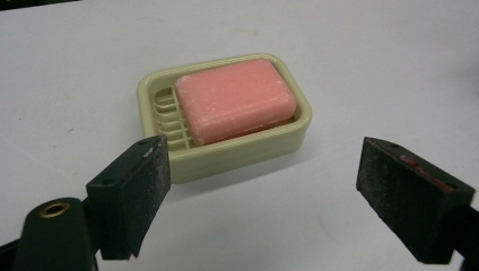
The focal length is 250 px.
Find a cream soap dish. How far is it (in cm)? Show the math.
Location: (290, 132)
Edges: (144, 134), (302, 92)
Apparent size = √((302 - 144)² + (134 - 92)²) = 163 px
True size ≈ 12.1 cm
Depth = focal length × true size / apparent size = 250 × 12.1 / 163 = 18.6 cm
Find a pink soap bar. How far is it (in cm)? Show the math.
Location: (236, 101)
Edges: (184, 112), (287, 87)
Apparent size = √((287 - 184)² + (112 - 87)²) = 106 px
True size ≈ 7.5 cm
Depth = focal length × true size / apparent size = 250 × 7.5 / 106 = 17.7 cm
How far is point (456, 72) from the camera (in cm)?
27.1
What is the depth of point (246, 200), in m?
0.177
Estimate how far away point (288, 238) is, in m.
0.165
